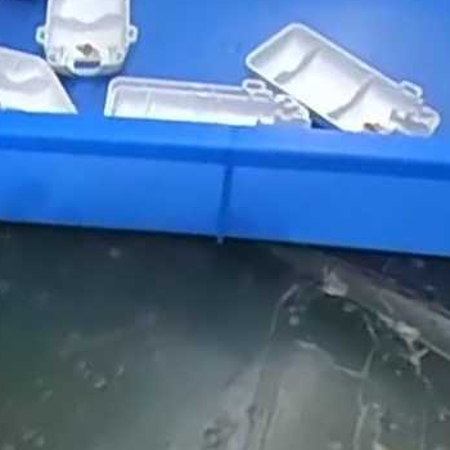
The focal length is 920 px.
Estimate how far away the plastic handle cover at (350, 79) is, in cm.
45.4
